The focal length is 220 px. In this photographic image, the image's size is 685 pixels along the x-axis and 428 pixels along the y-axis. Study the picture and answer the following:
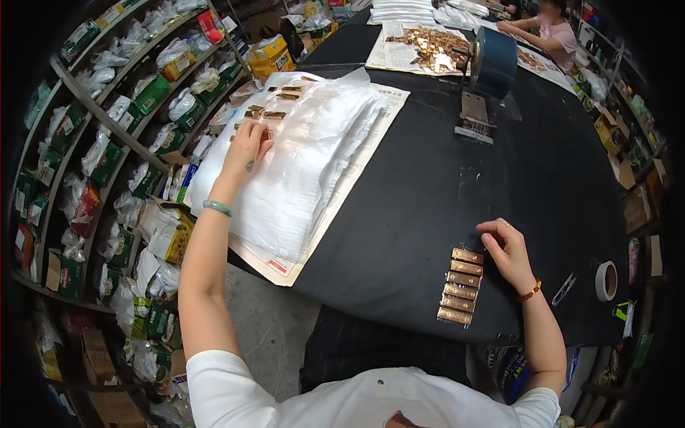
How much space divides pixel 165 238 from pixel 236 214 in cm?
74.2

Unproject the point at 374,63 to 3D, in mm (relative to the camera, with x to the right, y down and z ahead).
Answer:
(103, -502, 546)

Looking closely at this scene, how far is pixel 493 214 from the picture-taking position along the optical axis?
338mm

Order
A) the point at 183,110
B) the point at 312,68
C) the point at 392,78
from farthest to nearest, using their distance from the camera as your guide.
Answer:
1. the point at 183,110
2. the point at 312,68
3. the point at 392,78

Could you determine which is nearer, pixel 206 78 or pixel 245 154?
pixel 245 154

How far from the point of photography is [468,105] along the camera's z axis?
428 millimetres

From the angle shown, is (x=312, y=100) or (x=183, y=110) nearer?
(x=312, y=100)

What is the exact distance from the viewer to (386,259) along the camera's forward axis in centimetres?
35.0

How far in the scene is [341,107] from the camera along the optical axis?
13.87 inches

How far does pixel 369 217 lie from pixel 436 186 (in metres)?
0.143

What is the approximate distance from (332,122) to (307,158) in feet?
0.252

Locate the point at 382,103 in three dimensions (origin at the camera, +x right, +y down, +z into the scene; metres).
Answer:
(0.094, -0.278, 0.447)

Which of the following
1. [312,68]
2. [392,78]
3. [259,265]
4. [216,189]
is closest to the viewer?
[216,189]

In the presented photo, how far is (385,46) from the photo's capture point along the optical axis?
1.928 ft

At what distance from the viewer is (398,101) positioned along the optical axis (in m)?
0.466

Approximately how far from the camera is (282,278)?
0.362 m

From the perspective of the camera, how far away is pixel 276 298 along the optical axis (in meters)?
1.090

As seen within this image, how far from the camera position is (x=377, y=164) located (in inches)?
16.43

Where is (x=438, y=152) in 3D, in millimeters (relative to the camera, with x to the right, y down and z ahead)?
(199, -147, 406)

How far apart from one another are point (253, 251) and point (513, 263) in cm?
43.4

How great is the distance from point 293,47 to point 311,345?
1.968 m

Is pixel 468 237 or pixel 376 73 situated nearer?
pixel 468 237

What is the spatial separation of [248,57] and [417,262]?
173.5cm
